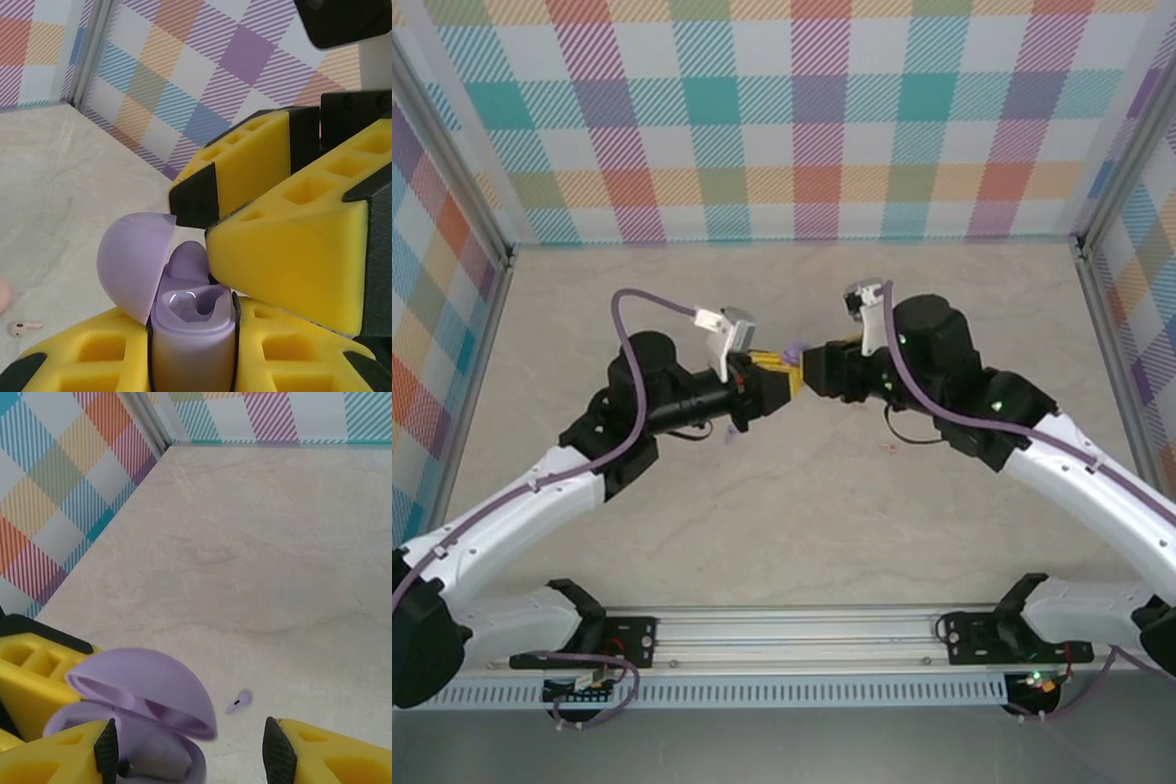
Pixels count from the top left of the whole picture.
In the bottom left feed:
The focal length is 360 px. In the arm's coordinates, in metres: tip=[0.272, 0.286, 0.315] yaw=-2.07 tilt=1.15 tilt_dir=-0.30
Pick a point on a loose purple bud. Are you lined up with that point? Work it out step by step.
Loose purple bud: at (238, 700)
Where the gripper would land if lowered vertically: (203, 747)
Offset right in the picture ≈ -0.069 m (as if seen from straight overhead; perspective puts the point's pixel right of the landing spot)
Offset up in the picture ≈ 0.131 m
Picture right, in the arm's axes = (cos(yaw), sin(yaw)) = (cos(-2.07), sin(-2.07)) = (-0.479, -0.878)
Picture up, in the arm's axes = (-sin(yaw), cos(yaw)) = (0.878, -0.479)
Move = offset right × picture right + offset up × picture up = -0.069 × (-0.479, -0.878) + 0.131 × (0.878, -0.479) = (0.148, -0.002) m
New position = tip + move = (0.272, 0.286) + (0.148, -0.002) = (0.420, 0.284) m
Length of the move = √(0.148² + (-0.002)²) = 0.148 m
Lined up (within 0.02 m)? 0.148 ≥ 0.02, so no
